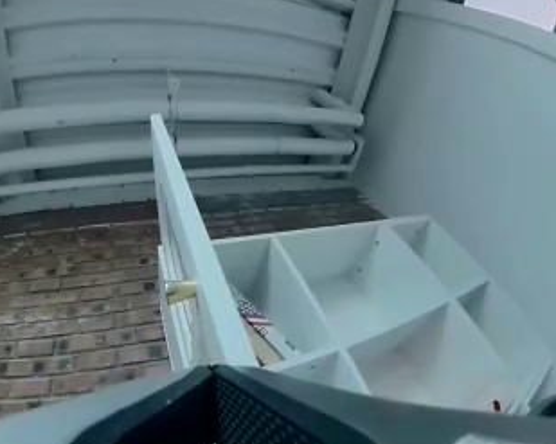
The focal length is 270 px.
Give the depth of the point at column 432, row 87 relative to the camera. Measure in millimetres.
Around 1285 millimetres.

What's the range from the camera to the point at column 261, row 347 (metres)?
Looks like 0.524 metres.

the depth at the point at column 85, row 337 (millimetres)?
Estimated at 594 millimetres.

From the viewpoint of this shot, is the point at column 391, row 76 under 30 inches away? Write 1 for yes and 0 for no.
0

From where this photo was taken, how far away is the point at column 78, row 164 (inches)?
About 33.8 inches from the camera.

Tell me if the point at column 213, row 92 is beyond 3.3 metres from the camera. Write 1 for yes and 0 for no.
0

